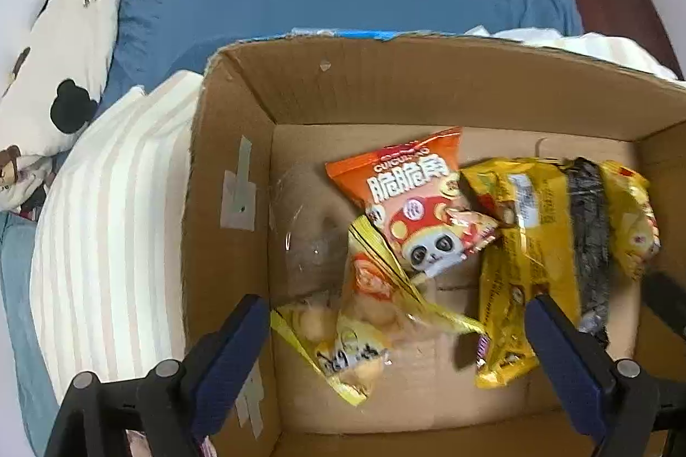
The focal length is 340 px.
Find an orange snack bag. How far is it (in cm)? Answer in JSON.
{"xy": [407, 188], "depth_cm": 19.4}
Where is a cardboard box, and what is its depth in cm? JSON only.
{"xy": [437, 453], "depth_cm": 18.5}
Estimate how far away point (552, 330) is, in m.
0.087
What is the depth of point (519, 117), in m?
0.221
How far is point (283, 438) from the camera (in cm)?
19.7
